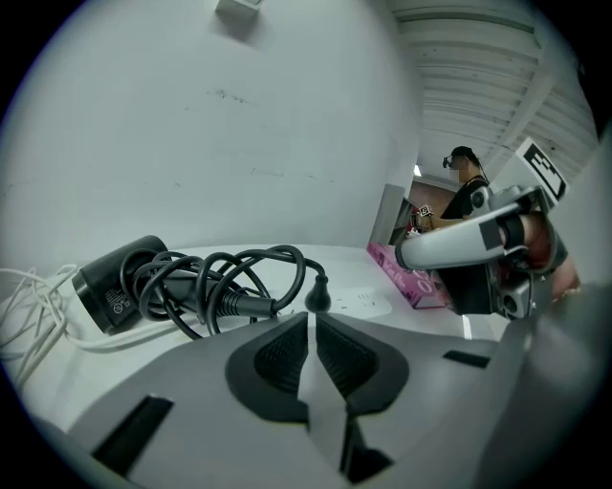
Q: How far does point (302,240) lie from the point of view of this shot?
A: 498 millimetres
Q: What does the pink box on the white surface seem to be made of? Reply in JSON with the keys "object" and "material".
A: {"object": "pink box", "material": "cardboard"}
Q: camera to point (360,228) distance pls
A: 804 millimetres
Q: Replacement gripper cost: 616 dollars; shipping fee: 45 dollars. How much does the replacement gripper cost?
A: 616 dollars
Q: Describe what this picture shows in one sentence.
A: A fisheye view over a gripper shows a white surface with a black device, tangled black and white cables and a pink box, with another gripper-like device and a person in a black cap on the right.
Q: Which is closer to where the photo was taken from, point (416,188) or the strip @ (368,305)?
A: the strip @ (368,305)
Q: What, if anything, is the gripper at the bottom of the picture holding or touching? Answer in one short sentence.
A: The gripper does not appear to be holding anything, though its tip is close to the end of a black cable.
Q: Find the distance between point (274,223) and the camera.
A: 392 millimetres
